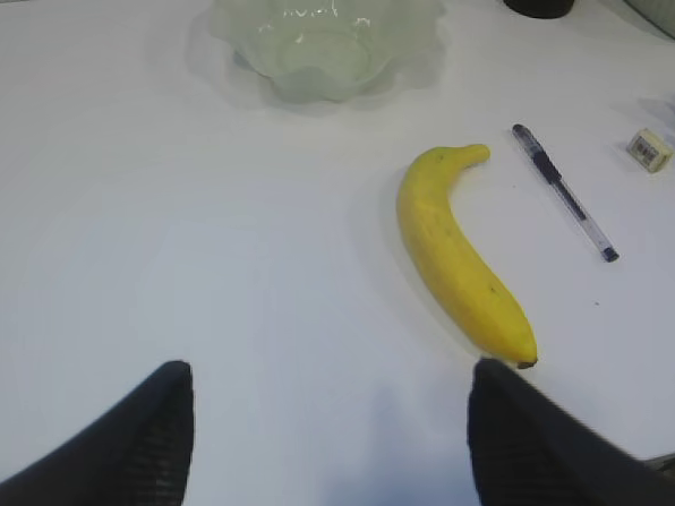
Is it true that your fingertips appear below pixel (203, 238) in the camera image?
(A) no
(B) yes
(B) yes
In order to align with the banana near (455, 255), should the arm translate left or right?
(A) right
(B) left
(A) right
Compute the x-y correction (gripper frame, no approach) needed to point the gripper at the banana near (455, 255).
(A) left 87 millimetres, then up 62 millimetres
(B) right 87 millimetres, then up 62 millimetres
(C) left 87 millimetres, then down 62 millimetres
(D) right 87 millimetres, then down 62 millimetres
(D) right 87 millimetres, then down 62 millimetres
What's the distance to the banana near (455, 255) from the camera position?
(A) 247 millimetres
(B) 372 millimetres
(B) 372 millimetres
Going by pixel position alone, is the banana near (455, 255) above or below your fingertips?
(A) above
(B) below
(A) above
